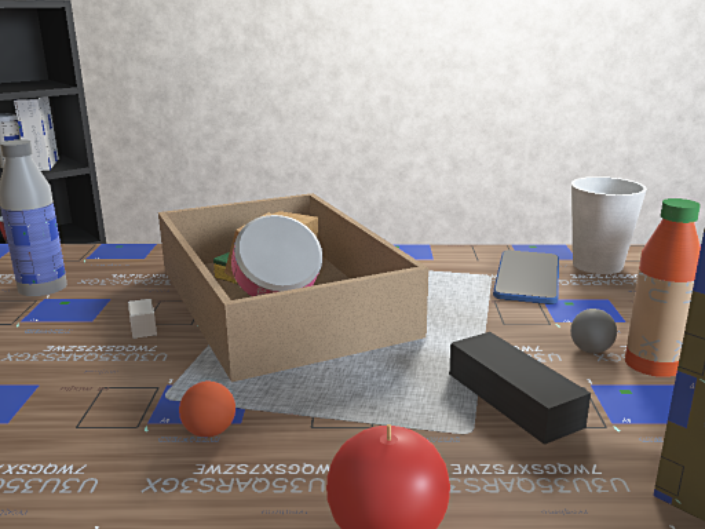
How far away does the can located at (276, 255) sit from the point where this was shot (m)? Leave out the unit. 0.673
does the block located at (142, 318) exceed 2 m in distance from the camera
(Y/N) N.
Looking at this photo, is the spot at (555, 434) or the bottle located at (29, 222) farther from where the picture was taken? bottle located at (29, 222)
the spot at (671, 328) or the spot at (501, 507) nearer to camera spot at (501, 507)
Tell me if the ball located at (207, 409) is beyond 1.2 m from the camera. (Y/N) N.
Please give distance of the can located at (276, 255) from the ball located at (207, 409). Report lengths in m. Leave out the unit. 0.189
What's the z-distance of the spot at (588, 324) from the camera (m)? Leave out the unit. 0.653
How far into the scene is the spot at (379, 430), counting from the camera (m)? Leave out the unit. 0.437
